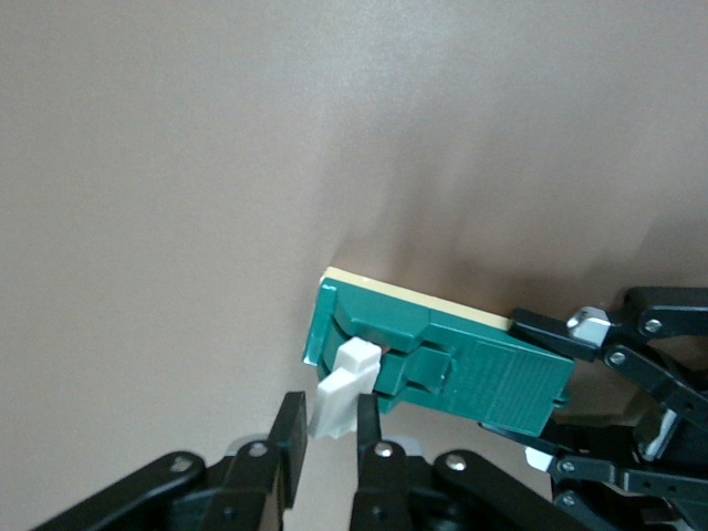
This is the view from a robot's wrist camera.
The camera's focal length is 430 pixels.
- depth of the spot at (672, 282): 19 cm
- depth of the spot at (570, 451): 20 cm
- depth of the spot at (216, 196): 21 cm
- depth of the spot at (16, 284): 24 cm
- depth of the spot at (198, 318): 23 cm
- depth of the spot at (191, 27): 19 cm
